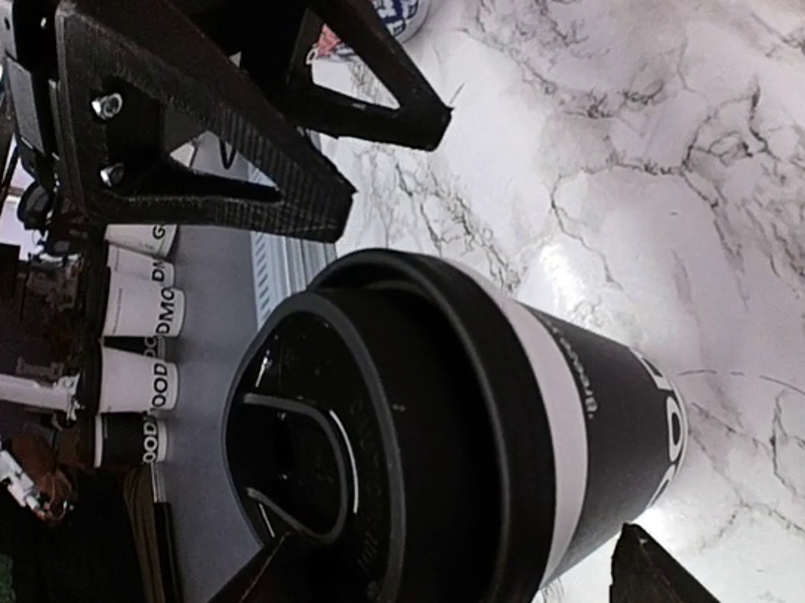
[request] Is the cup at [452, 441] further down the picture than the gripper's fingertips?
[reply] no
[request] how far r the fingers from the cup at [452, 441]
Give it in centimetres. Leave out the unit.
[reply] 3.9
